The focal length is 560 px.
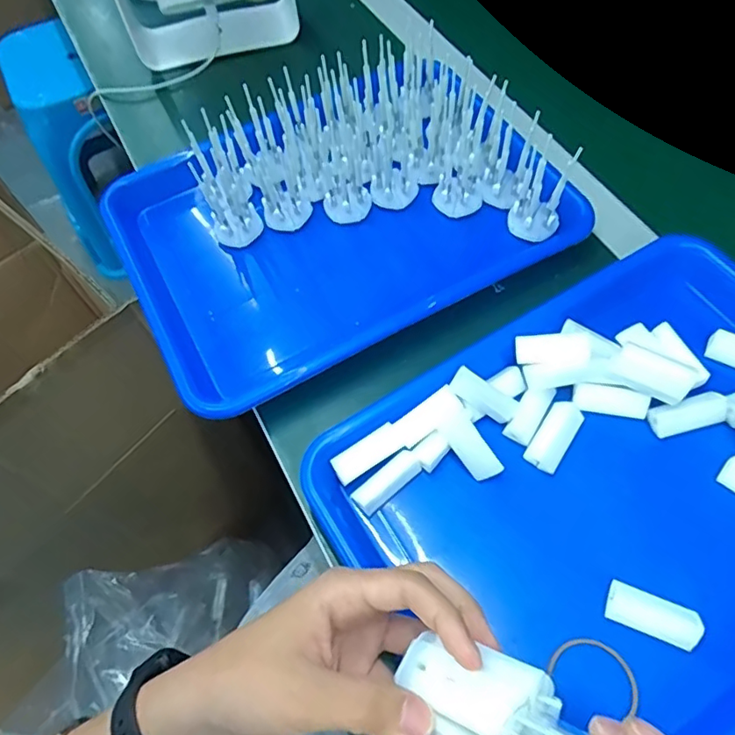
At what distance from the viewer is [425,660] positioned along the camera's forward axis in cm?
23.2

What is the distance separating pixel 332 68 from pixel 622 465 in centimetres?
37.1

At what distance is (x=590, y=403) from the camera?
367 mm

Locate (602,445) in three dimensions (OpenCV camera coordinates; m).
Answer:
(0.150, 0.050, 0.358)

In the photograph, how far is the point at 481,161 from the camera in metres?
0.454

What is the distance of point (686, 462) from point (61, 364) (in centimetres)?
48.3

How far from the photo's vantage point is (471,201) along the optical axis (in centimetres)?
45.3

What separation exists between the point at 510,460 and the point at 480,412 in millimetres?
35

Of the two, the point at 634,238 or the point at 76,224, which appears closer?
the point at 634,238

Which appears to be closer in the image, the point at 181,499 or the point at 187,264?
the point at 187,264

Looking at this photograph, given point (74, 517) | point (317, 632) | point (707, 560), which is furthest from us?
point (74, 517)

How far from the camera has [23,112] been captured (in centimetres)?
107.4

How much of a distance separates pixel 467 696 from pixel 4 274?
32.05 inches

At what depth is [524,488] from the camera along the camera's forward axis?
13.87 inches

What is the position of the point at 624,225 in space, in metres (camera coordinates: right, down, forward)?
(0.205, -0.113, 0.448)

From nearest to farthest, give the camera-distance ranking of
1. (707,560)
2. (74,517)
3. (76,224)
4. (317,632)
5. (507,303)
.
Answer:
(317,632)
(707,560)
(507,303)
(74,517)
(76,224)

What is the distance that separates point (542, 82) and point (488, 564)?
1.047 meters

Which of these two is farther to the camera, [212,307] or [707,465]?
[212,307]

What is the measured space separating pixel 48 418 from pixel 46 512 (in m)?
0.121

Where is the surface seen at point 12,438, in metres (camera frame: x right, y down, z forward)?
(-0.309, 0.062, 0.489)

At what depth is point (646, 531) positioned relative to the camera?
1.101 ft

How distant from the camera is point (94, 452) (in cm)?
57.6

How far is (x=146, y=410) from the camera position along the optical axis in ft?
1.971
